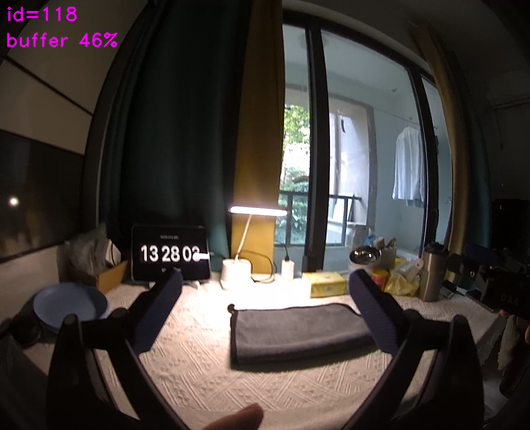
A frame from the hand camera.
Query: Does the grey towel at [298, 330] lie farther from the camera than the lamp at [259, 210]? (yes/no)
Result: No
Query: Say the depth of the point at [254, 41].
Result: 54 centimeters, roughly.
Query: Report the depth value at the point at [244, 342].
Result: That's 32 centimeters.
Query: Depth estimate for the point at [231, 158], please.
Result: The point at [231, 158] sits about 62 centimeters away.
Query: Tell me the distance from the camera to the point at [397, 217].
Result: I'd estimate 228 centimeters.
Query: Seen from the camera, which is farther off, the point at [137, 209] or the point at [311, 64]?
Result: The farther one is the point at [311, 64].
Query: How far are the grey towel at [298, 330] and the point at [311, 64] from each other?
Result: Roughly 111 centimeters in a straight line.
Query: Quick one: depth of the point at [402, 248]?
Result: Close to 223 centimeters.
